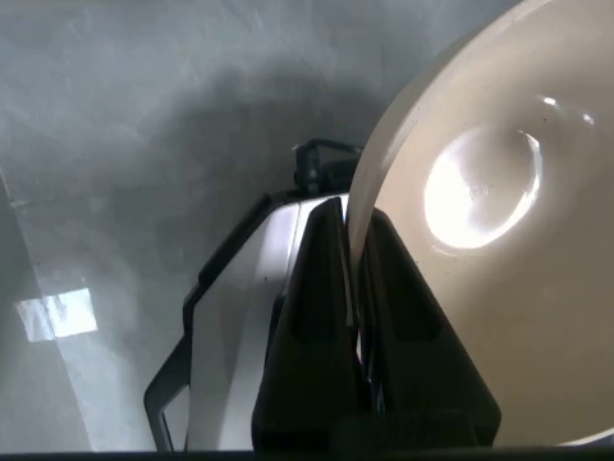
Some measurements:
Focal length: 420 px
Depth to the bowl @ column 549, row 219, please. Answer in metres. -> 0.170 m or so.
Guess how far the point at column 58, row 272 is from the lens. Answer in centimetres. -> I'd estimate 63.7 cm.
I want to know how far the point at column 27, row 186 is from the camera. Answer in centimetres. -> The camera is 59.3 cm from the point at column 27, row 186.
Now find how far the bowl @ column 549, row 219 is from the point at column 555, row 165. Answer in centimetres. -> I get 2.3 cm.
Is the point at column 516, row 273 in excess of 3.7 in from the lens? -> Yes.
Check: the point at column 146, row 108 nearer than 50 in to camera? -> Yes.
